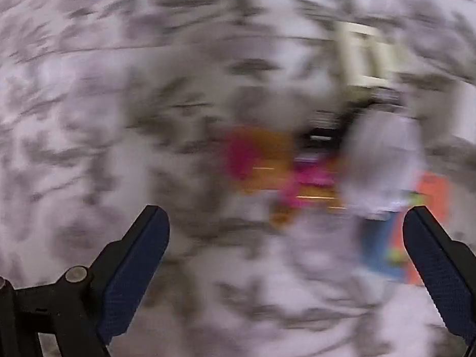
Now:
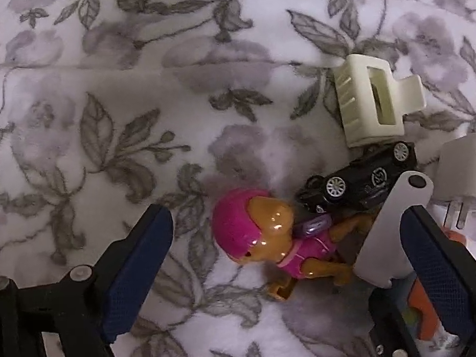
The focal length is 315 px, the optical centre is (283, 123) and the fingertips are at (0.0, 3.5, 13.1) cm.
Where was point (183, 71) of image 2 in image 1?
[206, 47]
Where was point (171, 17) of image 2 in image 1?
[197, 8]
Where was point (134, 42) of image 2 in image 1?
[166, 28]
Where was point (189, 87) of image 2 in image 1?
[210, 59]
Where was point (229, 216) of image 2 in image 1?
[241, 158]
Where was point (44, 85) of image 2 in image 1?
[92, 63]
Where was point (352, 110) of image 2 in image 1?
[349, 73]
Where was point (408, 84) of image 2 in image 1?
[401, 52]
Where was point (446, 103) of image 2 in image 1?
[440, 68]
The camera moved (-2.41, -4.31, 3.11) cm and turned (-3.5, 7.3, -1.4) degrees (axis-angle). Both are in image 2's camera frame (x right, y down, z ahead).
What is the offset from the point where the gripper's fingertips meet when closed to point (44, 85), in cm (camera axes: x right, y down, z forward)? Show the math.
In image 1: (92, 63)
Lens distortion: too large to triangulate
Estimated depth: about 17.3 cm
Right of the camera: about -16.8 cm
Down from the camera: about -2.6 cm
Offset = (right, down, depth) - fingertips = (-16.8, -2.6, 17.3) - (0.0, 3.5, 13.1) = (-16.8, -6.1, 4.2) cm
Would the fingertips close on that exact spot? no
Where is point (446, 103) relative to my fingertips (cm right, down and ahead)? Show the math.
In image 1: (440, 68)
Lens distortion: large, but it mostly cancels out here
Without the rotation = (440, 68) rotated by (3.5, -7.3, 1.4) degrees = (396, 55)
Disparity in x = 396 - 446 = -50 px
Pixels from centre = 396 - 283 = 113 px
Depth = (focal length * move right - pixels from centre * move ahead) / disparity = (315 * (-2.41) - 113 * 3.11) / (-50) = (-759.15 - 351.43) / (-50) = -1110.58 / (-50) = 22.2 cm
Right of the camera: about 12.7 cm
Down from the camera: about -1.5 cm
Offset = (right, down, depth) - fingertips = (12.7, -1.5, 22.2) - (0.0, 3.5, 13.1) = (12.7, -5.0, 9.1) cm
Would the fingertips close on that exact spot? no
